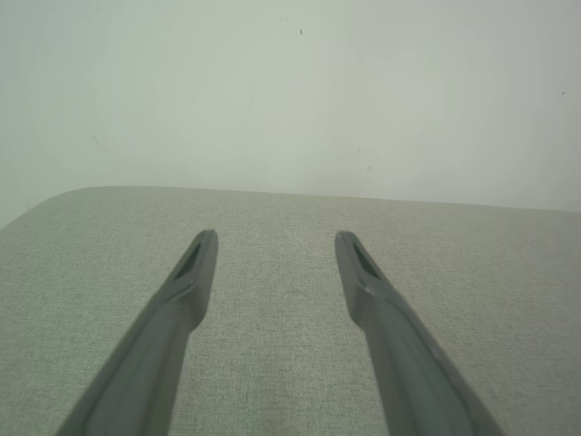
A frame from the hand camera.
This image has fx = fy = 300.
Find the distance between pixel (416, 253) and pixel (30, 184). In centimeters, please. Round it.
79 centimeters
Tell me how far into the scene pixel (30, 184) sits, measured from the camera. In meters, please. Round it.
0.60 meters
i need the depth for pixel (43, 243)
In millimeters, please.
300 millimeters
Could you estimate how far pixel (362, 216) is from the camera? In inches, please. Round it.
17 inches
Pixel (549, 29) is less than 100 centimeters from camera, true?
yep
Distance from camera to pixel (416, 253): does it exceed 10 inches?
yep
